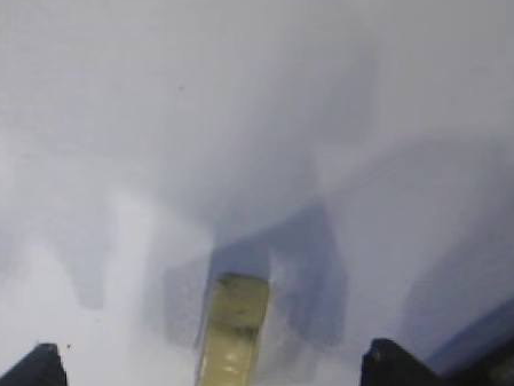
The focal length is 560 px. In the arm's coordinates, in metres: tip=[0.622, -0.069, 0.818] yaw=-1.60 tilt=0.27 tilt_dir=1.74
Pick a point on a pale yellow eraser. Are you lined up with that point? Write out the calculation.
Pale yellow eraser: at (230, 357)
Spot straight below the gripper: (209, 357)
Offset right in the picture ≈ 0.005 m
Offset up in the picture ≈ 0.003 m
Picture right, in the arm's axes = (cos(yaw), sin(yaw)) = (cos(-1.60), sin(-1.60)) = (-0.029, -1.000)
Picture up, in the arm's axes = (-sin(yaw), cos(yaw)) = (1.000, -0.029)
Move = offset right × picture right + offset up × picture up = 0.005 × (-0.029, -1.000) + 0.003 × (1.000, -0.029) = (0.003, -0.005) m
Goal = tip + move = (0.622, -0.069) + (0.003, -0.005) = (0.625, -0.074) m
Length of the move = √(0.003² + (-0.005)²) = 0.006 m
Lined up (within 0.02 m)? 0.006 < 0.02, so yes
